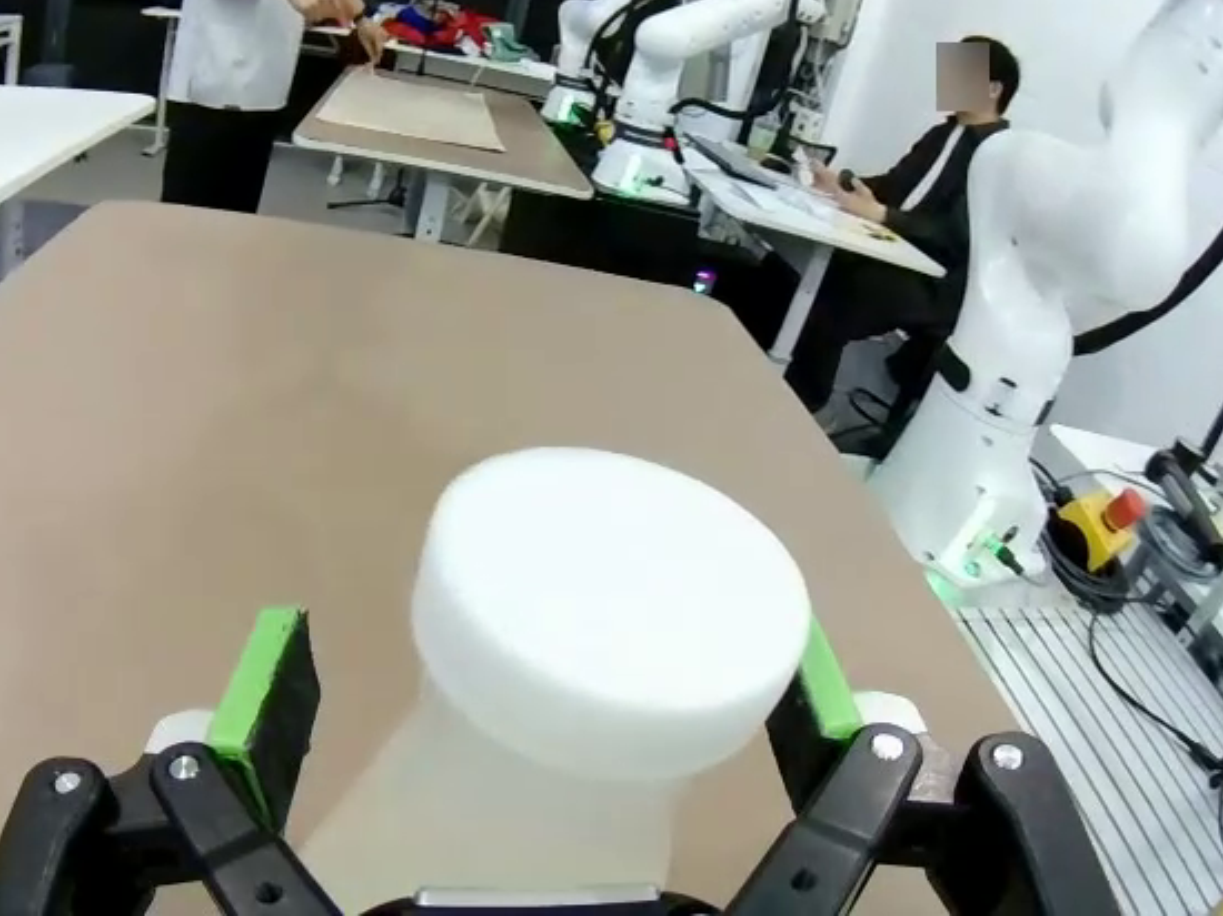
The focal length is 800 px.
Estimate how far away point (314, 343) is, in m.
0.491
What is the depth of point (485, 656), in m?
0.081
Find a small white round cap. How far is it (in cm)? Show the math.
Location: (612, 616)
Endpoints: (423, 556), (790, 678)
Span in the image = √((790 − 423)² + (678 − 556)²) = 387 px
Physical span ≈ 4.5 cm
Distance = focal length × physical span ÷ span in the image = 800 × 4.5 ÷ 387 = 9.3 cm
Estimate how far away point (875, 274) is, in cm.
190.6
